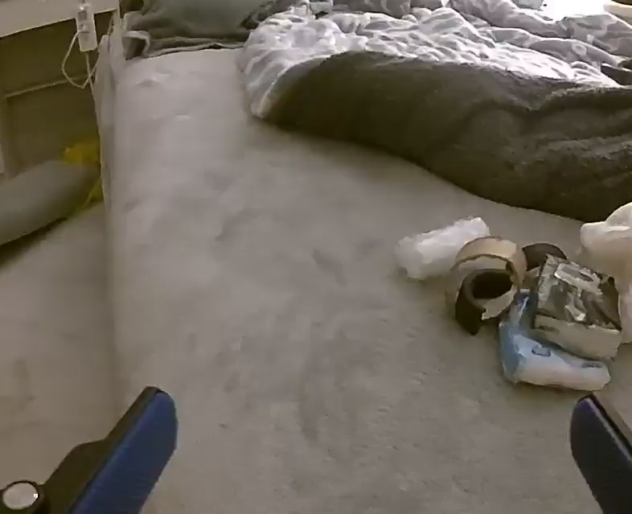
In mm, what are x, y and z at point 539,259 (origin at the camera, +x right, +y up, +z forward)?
(151, -2, 311)

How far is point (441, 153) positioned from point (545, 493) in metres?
0.323

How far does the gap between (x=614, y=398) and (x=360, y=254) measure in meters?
0.197

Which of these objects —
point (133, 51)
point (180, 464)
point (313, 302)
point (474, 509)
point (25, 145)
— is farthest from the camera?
point (25, 145)

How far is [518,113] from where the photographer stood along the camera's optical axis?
0.428m

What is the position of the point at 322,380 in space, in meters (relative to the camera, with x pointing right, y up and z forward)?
(0.003, -0.066, 0.258)

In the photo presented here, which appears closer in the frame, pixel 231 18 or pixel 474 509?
pixel 474 509

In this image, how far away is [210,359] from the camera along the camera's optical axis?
277 millimetres

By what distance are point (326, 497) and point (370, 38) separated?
0.970m

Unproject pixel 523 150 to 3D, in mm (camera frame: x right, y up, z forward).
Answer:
(183, 96, 405)

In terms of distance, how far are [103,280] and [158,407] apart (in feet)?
3.432

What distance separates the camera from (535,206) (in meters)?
0.389

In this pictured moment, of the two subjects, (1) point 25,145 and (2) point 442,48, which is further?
(1) point 25,145

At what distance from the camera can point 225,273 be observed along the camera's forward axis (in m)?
0.345

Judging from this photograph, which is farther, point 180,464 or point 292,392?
point 292,392

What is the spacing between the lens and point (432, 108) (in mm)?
427

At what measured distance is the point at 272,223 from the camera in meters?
0.394

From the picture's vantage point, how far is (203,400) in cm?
25.2

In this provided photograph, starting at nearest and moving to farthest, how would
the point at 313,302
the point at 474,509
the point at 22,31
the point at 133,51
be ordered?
the point at 474,509
the point at 313,302
the point at 133,51
the point at 22,31

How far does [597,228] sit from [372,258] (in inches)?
6.36

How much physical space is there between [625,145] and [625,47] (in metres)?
0.946

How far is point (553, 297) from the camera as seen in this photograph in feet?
0.838

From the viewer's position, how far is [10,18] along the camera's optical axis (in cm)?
116.4
